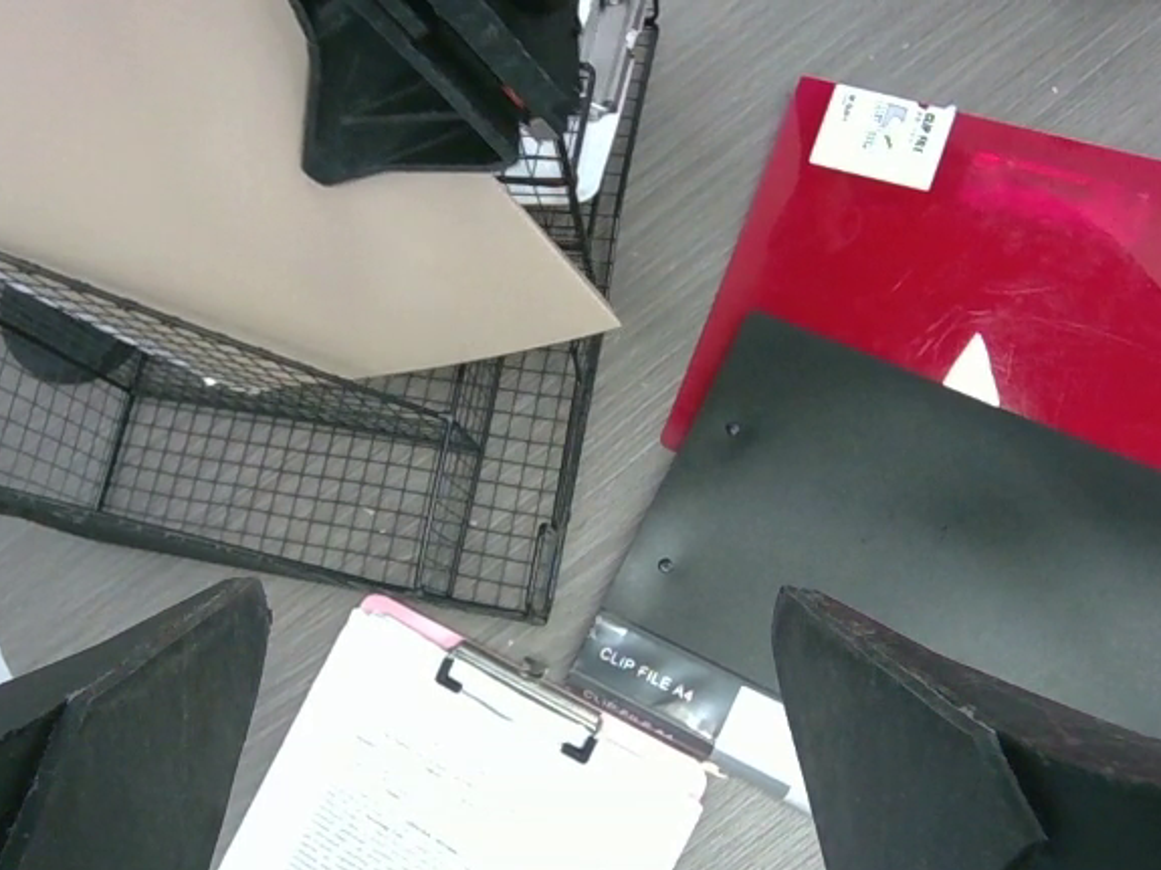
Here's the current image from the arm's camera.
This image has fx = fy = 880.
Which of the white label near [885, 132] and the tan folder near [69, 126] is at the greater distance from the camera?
Out of the white label near [885, 132] and the tan folder near [69, 126], the one further from the camera is the white label.
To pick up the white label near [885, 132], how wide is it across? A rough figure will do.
The estimated width of the white label near [885, 132] is 5 centimetres.
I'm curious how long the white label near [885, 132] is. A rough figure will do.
The longest visible dimension of the white label near [885, 132] is 7 centimetres.
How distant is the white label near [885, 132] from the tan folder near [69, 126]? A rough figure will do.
The straight-line distance between the tan folder near [69, 126] and the white label near [885, 132] is 45 centimetres.
